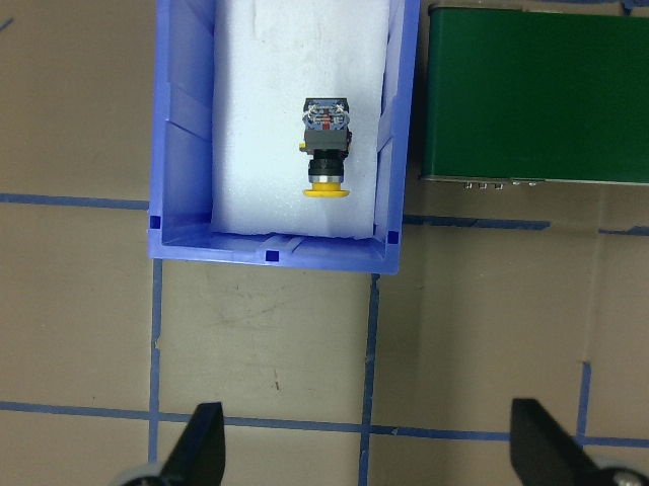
Operator: Judge whether the button located at column 327, row 153 lies more than 75 cm away from the camera.
Robot: no
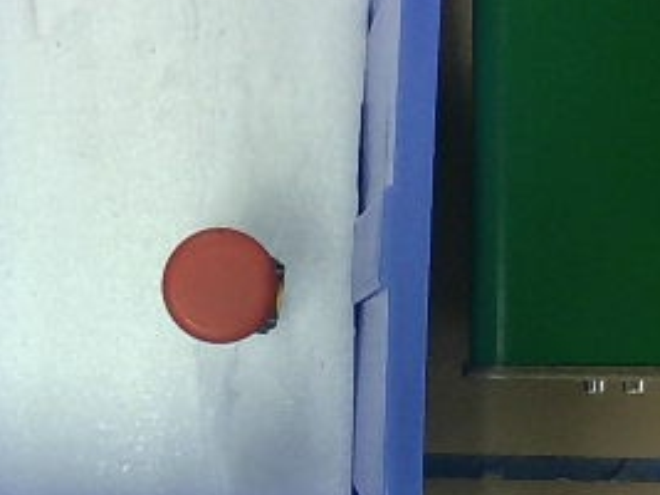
Operator: Judge whether the red button located at column 218, row 285 lies more than 20 cm away from the camera.
Robot: yes
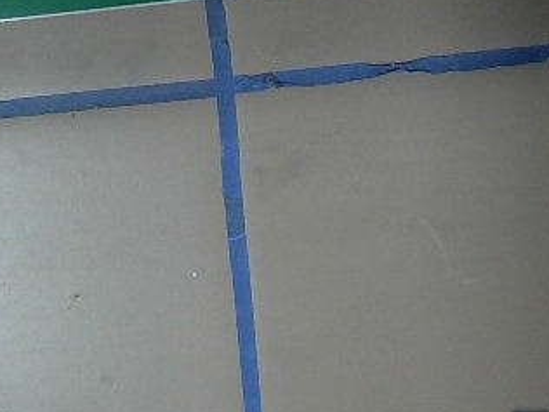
Operator: Judge whether the point at column 395, row 298 lies more than 30 cm away from the camera.
Robot: yes
